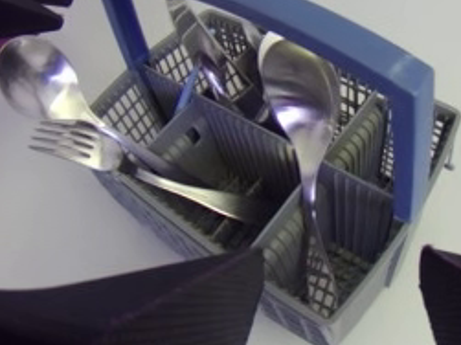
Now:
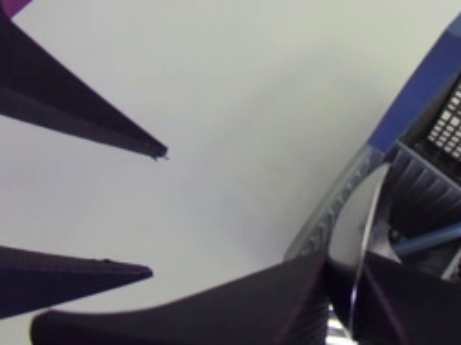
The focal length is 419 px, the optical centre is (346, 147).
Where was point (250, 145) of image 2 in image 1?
hidden
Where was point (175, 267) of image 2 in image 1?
[65, 211]
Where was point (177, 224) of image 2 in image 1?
[70, 184]
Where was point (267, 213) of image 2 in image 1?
hidden
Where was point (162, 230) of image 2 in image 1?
[61, 189]
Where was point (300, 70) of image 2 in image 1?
hidden
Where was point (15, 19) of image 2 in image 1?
out of view
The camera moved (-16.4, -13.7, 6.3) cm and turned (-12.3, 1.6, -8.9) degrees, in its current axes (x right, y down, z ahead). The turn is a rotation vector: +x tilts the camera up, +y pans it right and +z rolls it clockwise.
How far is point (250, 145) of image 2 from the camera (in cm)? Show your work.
Match in image 1: hidden, so can't triangulate
Estimated depth: about 30.7 cm
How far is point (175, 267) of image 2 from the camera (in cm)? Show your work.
Match in image 1: (65, 211)
Lens distortion: too large to triangulate
Estimated depth: about 26.6 cm
